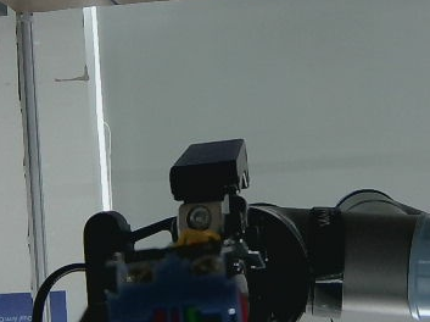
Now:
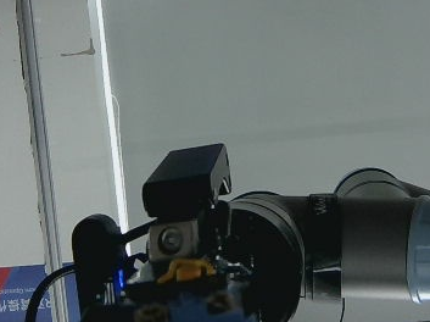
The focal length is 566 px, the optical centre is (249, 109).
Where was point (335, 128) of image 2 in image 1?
[327, 162]
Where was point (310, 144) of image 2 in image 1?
[301, 177]
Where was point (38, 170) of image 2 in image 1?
[30, 191]
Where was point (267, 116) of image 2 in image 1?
[259, 148]
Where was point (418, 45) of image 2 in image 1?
[410, 82]
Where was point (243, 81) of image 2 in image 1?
[236, 112]
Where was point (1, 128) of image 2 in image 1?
out of view
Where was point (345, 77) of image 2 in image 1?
[337, 111]
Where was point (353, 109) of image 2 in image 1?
[345, 143]
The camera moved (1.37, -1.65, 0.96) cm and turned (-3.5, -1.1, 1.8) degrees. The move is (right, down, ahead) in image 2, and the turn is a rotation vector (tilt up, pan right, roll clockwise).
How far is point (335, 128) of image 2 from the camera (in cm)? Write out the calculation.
Match in image 1: (327, 162)
Lens distortion: small
Without the rotation = (327, 162) rotated by (3.5, 1.1, -1.8) degrees = (339, 125)
Parallax in x = 339 - 335 = 4 px, too small to triangulate
Estimated depth ≈ 237.8 cm
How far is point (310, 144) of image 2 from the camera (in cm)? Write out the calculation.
Match in image 1: (301, 177)
Lens distortion: small
Without the rotation = (301, 177) rotated by (3.5, 1.1, -1.8) degrees = (313, 140)
Parallax in y = 140 - 144 = -4 px, too small to triangulate
Estimated depth ≈ 238.8 cm
